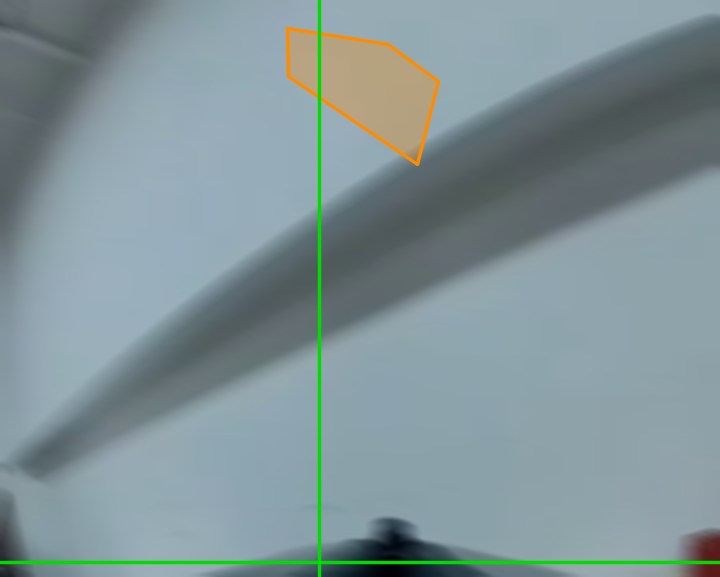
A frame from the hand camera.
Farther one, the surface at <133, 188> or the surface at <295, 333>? the surface at <133, 188>
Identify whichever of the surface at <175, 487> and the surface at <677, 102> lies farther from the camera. the surface at <175, 487>
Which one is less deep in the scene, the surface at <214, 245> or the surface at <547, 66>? the surface at <547, 66>
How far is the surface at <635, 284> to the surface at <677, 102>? 330 millimeters
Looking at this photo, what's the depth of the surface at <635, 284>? 538 millimeters
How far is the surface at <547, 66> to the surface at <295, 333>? 700 millimeters
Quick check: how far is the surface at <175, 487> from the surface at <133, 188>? 915 millimeters
